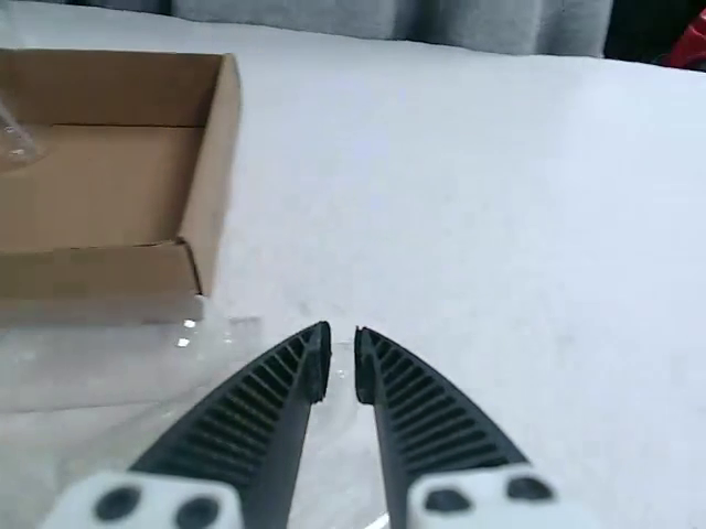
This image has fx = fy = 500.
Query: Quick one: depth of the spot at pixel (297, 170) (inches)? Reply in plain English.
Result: I'd say 11.3 in.
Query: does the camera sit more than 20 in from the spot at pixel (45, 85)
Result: No.
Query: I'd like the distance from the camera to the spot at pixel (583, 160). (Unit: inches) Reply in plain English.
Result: Roughly 12.2 in.
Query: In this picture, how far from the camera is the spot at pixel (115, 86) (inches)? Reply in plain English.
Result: The camera is 10.9 in from the spot at pixel (115, 86).
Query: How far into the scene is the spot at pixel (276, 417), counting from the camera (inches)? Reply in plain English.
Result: The depth is 3.8 in.
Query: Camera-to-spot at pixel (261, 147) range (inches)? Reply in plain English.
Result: Roughly 11.8 in from the viewpoint.
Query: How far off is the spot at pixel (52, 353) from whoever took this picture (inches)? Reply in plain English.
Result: Close to 8.0 in.
